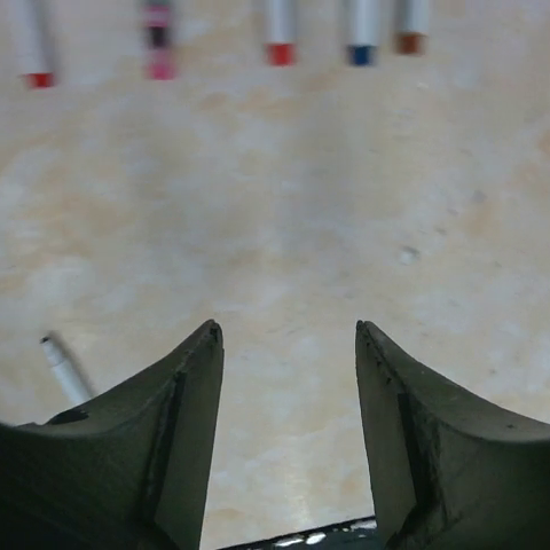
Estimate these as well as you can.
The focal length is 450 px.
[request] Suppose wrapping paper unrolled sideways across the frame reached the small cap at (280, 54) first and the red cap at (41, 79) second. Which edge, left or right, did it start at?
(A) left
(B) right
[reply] B
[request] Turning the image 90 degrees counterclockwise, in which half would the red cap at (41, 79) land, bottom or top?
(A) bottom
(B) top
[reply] A
